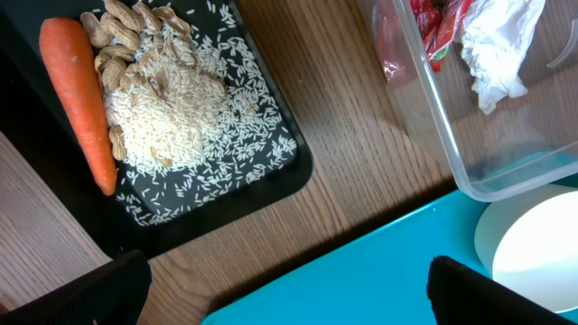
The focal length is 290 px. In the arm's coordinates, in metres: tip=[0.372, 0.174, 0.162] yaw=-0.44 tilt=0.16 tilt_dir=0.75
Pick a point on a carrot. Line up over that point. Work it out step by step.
Carrot: pixel (67, 53)
Going straight down, the gripper lands at: (278, 144)
Gap right in the image ≈ -0.144 m
Gap up in the image ≈ 0.071 m
Image right, in the arm's axes = (cos(yaw), sin(yaw)) = (cos(-0.44), sin(-0.44)) = (0.905, -0.426)
Image up, in the arm's axes = (-sin(yaw), cos(yaw)) = (0.426, 0.905)
Move = gap right × image right + gap up × image up = -0.144 × (0.905, -0.426) + 0.071 × (0.426, 0.905) = (-0.100, 0.126) m
Goal = tip + move = (0.372, 0.174) + (-0.100, 0.126) = (0.272, 0.300) m
Length of the move = √((-0.100)² + 0.126²) = 0.161 m
Lined up before moving (within 0.02 m)? 0.161 ≥ 0.02, so no
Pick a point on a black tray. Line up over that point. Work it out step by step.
Black tray: pixel (34, 125)
Going straight down, the gripper lands at: (278, 144)
Gap right in the image ≈ -0.188 m
Gap up in the image ≈ 0.019 m
Image right, in the arm's axes = (cos(yaw), sin(yaw)) = (cos(-0.44), sin(-0.44)) = (0.905, -0.426)
Image up, in the arm's axes = (-sin(yaw), cos(yaw)) = (0.426, 0.905)
Move = gap right × image right + gap up × image up = -0.188 × (0.905, -0.426) + 0.019 × (0.426, 0.905) = (-0.162, 0.097) m
Goal = tip + move = (0.372, 0.174) + (-0.162, 0.097) = (0.210, 0.271) m
Length of the move = √((-0.162)² + 0.097²) = 0.189 m
Lined up before moving (within 0.02 m)? 0.189 ≥ 0.02, so no
